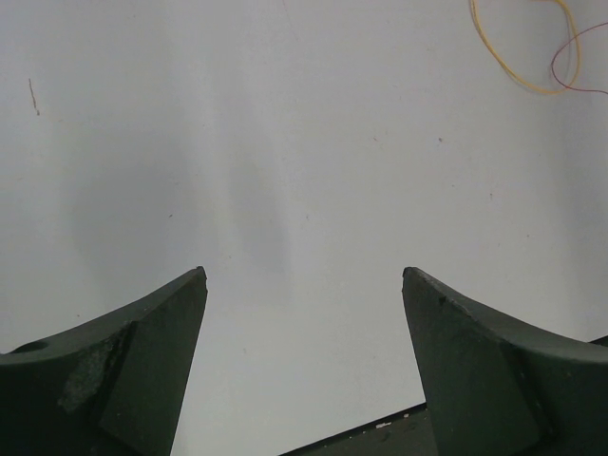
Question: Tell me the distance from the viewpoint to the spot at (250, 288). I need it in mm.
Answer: 308

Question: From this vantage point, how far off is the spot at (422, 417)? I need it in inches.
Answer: 14.0

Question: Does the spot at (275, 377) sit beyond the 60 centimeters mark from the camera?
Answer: no

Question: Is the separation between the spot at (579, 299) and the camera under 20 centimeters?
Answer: no

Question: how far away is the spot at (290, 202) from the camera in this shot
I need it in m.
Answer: 0.317

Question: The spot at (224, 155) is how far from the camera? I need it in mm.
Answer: 300

